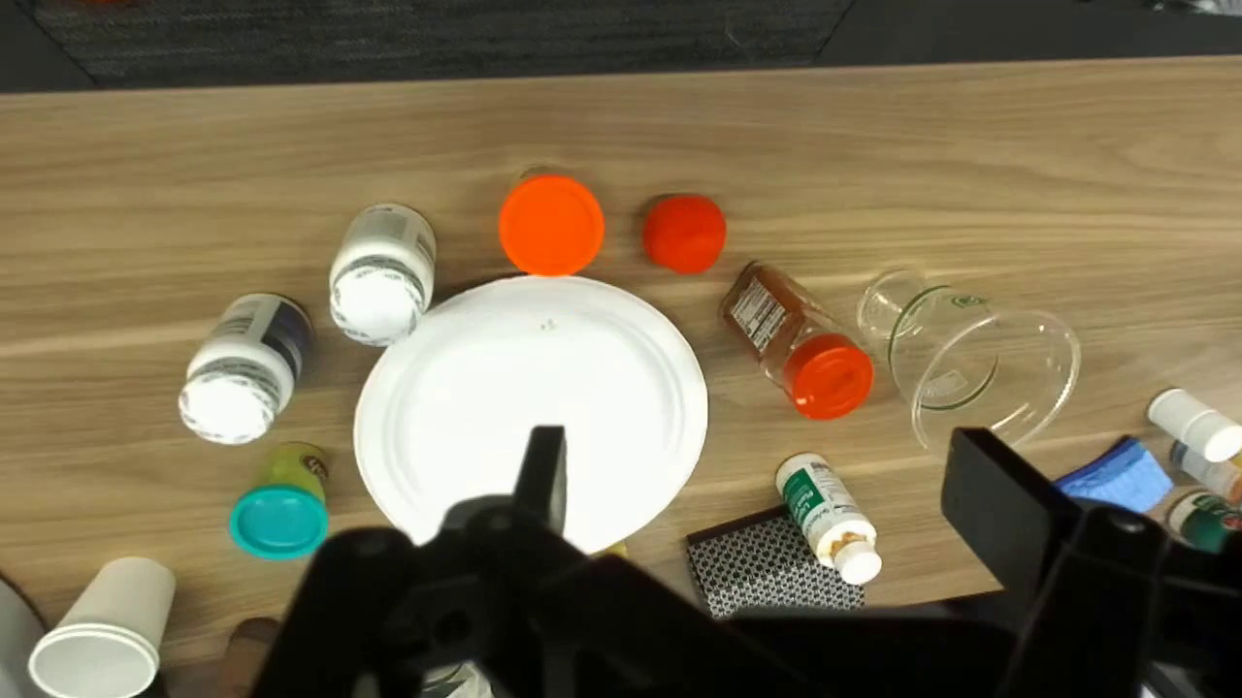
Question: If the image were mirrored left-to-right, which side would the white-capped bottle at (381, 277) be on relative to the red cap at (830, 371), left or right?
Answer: right

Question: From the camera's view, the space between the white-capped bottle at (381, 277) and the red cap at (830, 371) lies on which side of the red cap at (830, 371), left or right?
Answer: left

